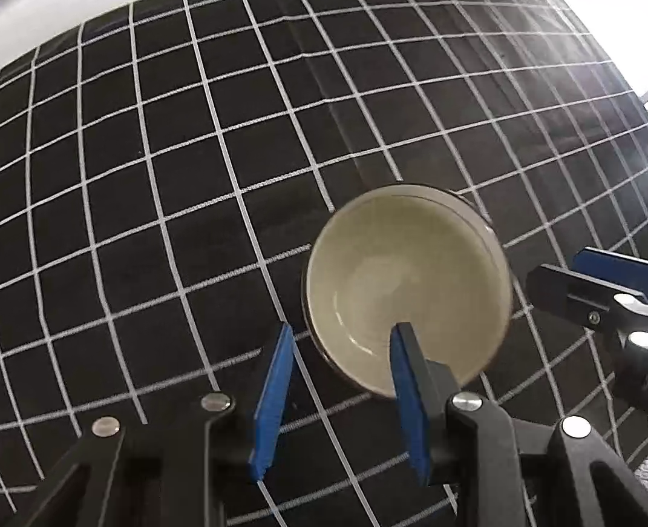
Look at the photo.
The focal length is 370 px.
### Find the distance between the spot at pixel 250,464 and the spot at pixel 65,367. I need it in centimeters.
20.1

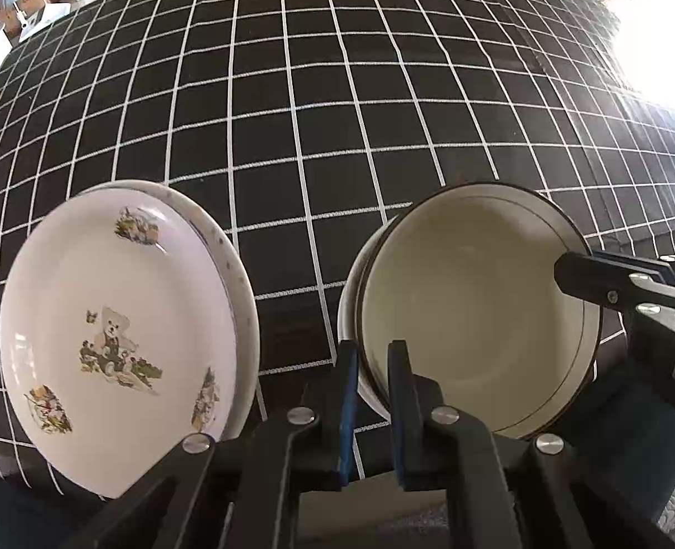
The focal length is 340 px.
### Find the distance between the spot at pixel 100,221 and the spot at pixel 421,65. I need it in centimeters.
29.1

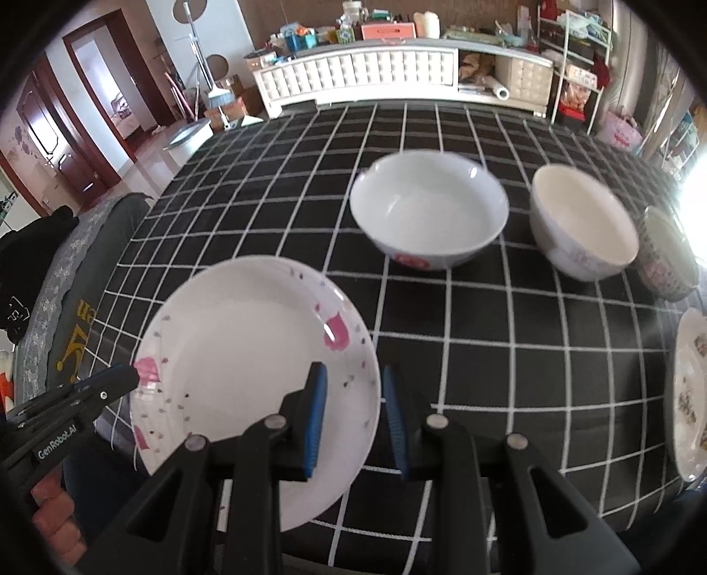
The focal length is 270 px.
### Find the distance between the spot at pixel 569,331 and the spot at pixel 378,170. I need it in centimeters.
20.4

